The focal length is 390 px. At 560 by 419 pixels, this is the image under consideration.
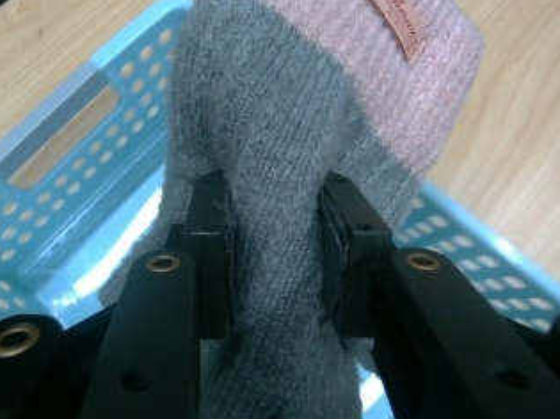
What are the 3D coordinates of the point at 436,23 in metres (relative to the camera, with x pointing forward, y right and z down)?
(0.133, 0.052, -0.062)

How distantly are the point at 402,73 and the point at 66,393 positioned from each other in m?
0.122

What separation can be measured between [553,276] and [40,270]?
34.8 centimetres

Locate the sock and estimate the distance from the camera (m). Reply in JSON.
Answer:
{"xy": [287, 157], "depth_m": 0.095}

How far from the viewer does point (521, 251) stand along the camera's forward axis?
0.275 m

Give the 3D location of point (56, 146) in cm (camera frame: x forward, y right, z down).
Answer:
(24.6, -15.1, -4.3)

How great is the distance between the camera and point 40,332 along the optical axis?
0.058m

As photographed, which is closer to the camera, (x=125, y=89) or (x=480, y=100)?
(x=125, y=89)

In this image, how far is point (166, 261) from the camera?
0.246ft

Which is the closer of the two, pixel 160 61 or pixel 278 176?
pixel 278 176

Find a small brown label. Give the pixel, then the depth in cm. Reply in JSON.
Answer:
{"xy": [400, 25], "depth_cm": 12.2}

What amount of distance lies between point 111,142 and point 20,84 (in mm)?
109

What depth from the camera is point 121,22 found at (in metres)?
0.302

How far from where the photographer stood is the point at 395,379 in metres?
0.072

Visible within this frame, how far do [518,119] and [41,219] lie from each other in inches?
13.50

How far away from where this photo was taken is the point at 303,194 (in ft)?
0.311

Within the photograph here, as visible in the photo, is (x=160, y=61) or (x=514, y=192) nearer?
(x=160, y=61)

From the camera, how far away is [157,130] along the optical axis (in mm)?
282

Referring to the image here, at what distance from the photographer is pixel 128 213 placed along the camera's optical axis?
0.266 m
